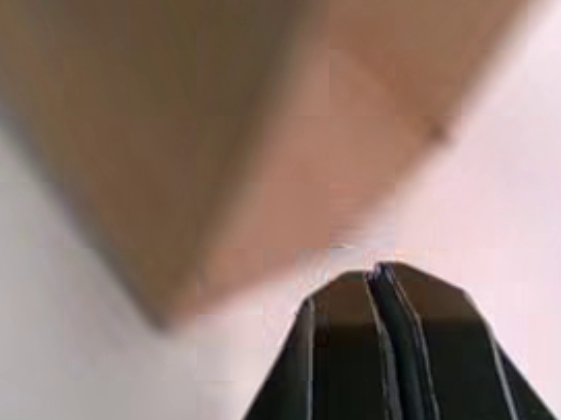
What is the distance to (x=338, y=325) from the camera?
0.246 feet

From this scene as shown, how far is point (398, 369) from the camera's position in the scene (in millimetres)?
71

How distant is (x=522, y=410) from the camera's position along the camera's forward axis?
2.64 inches

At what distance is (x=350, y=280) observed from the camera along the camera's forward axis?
0.283 feet

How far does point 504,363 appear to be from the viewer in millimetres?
72

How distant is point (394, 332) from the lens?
0.075 meters

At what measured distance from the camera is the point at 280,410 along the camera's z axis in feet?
0.221
